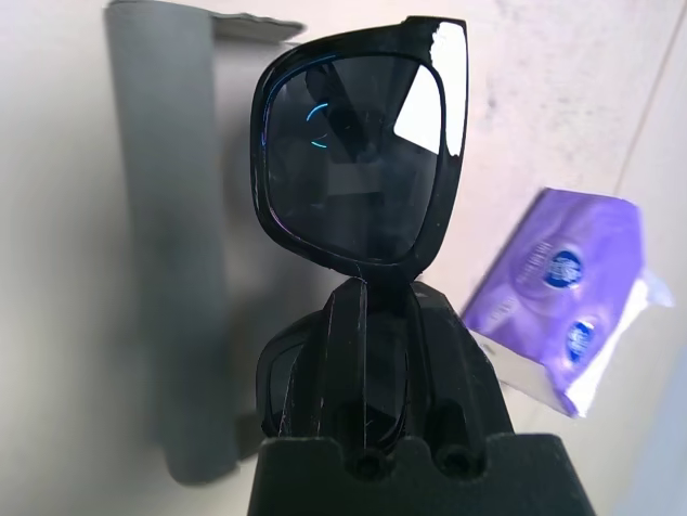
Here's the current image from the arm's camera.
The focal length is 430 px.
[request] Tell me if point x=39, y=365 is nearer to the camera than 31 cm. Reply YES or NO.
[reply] YES.
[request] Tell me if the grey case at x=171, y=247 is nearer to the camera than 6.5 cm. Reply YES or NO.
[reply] NO.
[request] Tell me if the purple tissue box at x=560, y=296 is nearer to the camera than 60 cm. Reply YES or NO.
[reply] YES.
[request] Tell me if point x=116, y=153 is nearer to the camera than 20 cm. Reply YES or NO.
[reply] YES.
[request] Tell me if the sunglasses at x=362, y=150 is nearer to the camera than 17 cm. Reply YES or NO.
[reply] YES.
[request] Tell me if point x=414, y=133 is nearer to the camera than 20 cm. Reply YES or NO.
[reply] YES.
